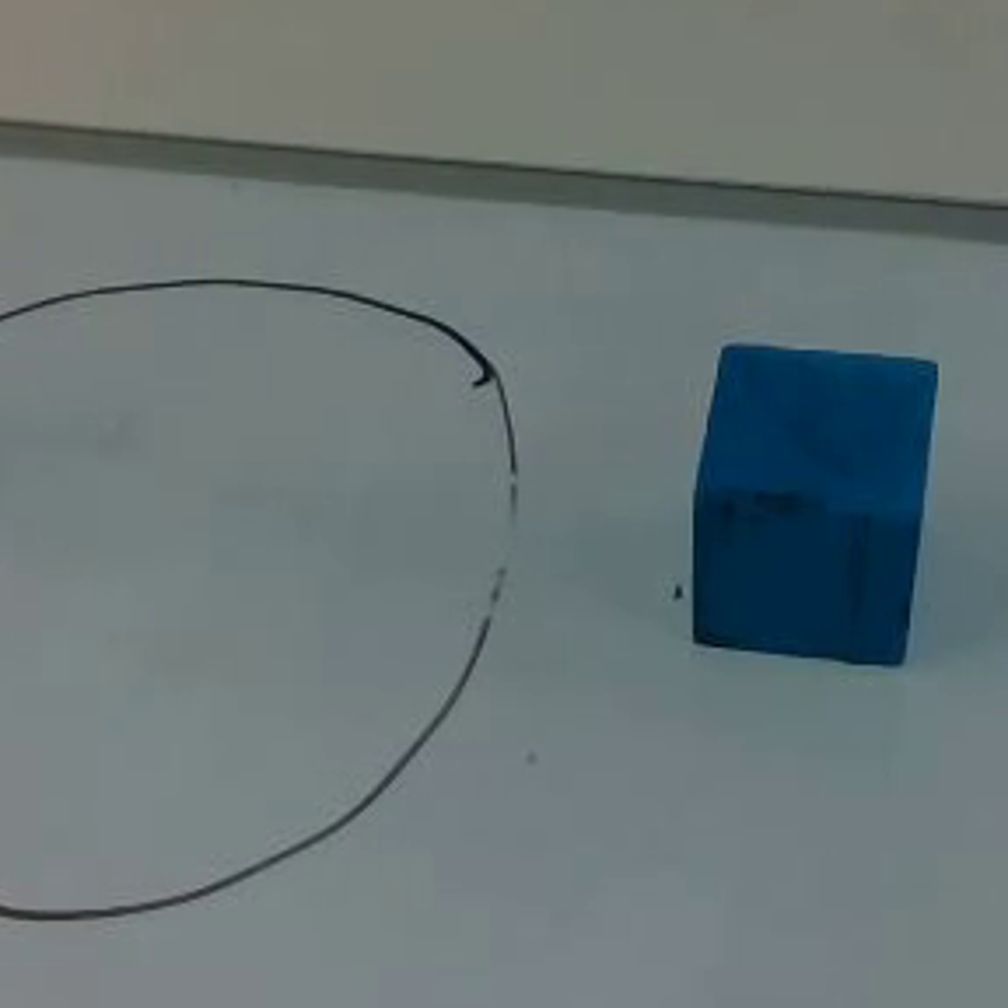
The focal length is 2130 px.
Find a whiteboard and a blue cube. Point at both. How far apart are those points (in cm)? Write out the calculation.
Whiteboard: pixel (176, 572), depth ~ 51.0 cm
Blue cube: pixel (817, 442), depth ~ 45.1 cm
Gap in the image plane ~ 14.9 cm
Depth gap = 51.0 - 45.1 = 5.9 cm
Straight-line distance = sqrt(gap in the image plane**2 + depth gap**2) = sqrt(14.9**2 + 5.9**2) = 16.0 cm
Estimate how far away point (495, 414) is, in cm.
53.9
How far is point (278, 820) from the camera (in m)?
0.460
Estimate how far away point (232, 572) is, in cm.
50.9
